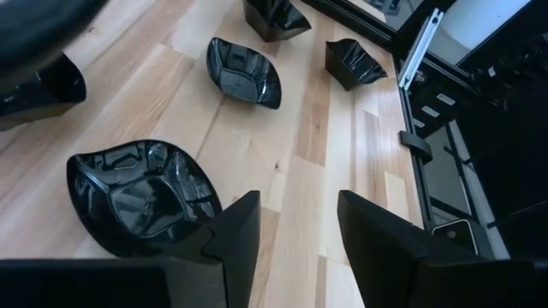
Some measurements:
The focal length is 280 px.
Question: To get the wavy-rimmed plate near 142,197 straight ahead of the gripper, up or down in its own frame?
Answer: Down.

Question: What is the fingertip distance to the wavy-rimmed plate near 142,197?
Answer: About 0.129 meters.

